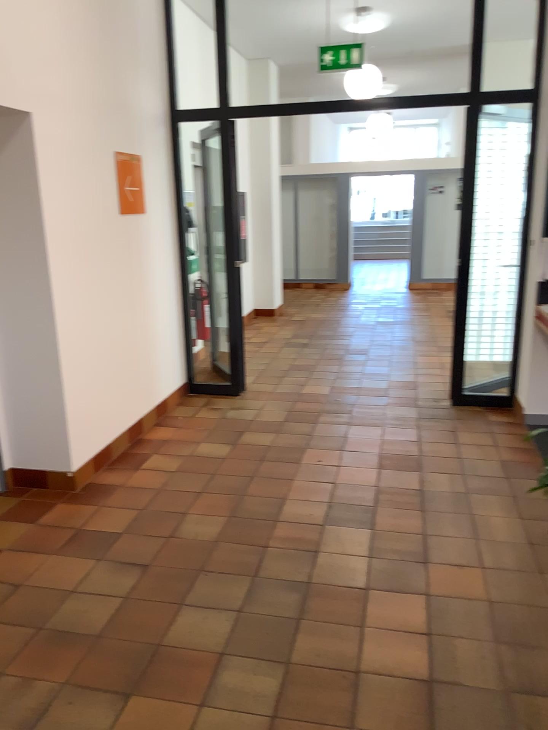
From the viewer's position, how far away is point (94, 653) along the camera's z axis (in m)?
2.26

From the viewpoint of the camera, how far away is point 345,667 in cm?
217

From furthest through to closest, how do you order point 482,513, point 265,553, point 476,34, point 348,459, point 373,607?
point 476,34, point 348,459, point 482,513, point 265,553, point 373,607

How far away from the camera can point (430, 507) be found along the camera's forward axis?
10.7 ft

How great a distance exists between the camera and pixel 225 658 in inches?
87.8

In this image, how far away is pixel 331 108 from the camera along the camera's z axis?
4.66 m

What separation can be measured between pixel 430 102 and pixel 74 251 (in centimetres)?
281

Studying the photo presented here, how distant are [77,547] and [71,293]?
55.7 inches

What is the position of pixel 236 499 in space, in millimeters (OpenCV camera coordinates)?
(-203, 805, 3430)

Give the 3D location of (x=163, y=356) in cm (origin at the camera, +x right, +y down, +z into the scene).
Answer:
(-89, 0, 488)

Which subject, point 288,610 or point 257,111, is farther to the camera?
point 257,111

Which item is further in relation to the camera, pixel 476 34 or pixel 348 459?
pixel 476 34

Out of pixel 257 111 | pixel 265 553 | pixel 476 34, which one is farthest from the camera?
pixel 257 111

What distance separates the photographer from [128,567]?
2797 mm

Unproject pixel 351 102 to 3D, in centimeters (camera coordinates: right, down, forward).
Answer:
(60, -196, 467)

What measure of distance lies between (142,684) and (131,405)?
2.46 meters

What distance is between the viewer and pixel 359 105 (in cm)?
467

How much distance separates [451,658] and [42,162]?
2987 mm

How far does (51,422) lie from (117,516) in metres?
0.71

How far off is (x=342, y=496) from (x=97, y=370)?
1.71 m

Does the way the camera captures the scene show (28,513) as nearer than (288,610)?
No

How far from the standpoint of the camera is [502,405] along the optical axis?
4840 mm

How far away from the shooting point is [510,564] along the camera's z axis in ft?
9.05
